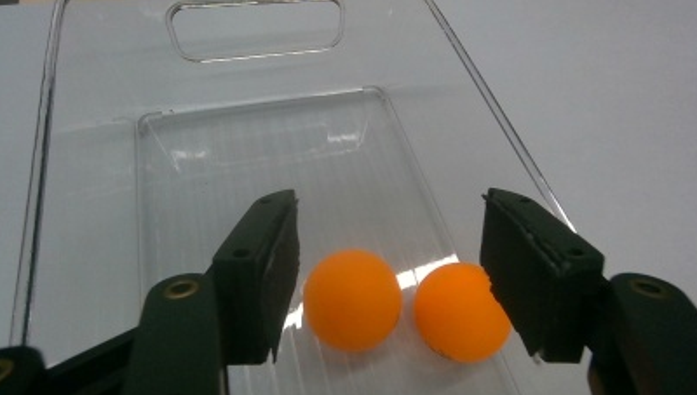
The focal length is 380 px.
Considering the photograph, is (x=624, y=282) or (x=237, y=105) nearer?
(x=624, y=282)

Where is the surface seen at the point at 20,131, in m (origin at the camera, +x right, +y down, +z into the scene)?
(-0.180, -0.036, 0.207)

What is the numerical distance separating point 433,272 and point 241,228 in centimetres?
9.9

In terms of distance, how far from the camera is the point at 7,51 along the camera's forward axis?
0.231 m

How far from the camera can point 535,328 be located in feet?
0.253

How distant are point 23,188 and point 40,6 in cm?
14.2

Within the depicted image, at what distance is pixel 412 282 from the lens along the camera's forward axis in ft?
0.624

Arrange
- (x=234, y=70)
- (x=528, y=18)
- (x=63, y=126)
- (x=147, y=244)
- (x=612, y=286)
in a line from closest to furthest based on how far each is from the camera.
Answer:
(x=612, y=286) < (x=147, y=244) < (x=63, y=126) < (x=234, y=70) < (x=528, y=18)

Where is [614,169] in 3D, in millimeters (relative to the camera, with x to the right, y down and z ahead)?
(175, -18, 244)

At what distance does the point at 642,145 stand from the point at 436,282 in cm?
21.1

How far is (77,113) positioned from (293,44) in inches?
5.47

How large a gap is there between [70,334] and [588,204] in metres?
0.279

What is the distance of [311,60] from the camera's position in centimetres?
25.8

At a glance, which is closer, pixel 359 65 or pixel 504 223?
pixel 504 223

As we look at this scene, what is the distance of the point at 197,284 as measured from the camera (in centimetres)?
7.0

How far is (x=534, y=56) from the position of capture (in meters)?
0.291

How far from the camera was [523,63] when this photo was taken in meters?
0.284

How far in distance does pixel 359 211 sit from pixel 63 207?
15.0 cm

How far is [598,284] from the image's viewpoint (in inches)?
2.71

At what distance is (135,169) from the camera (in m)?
0.204

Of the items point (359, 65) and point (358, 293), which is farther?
point (359, 65)

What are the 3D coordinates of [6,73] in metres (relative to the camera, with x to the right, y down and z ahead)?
(-0.202, -0.073, 0.224)

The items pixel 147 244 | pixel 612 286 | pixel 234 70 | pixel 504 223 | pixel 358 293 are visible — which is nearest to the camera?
pixel 612 286
